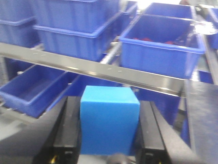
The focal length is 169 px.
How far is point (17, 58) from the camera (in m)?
1.00
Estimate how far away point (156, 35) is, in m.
1.12
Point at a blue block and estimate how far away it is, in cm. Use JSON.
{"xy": [109, 121], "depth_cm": 9.9}
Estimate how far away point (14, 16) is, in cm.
85.9
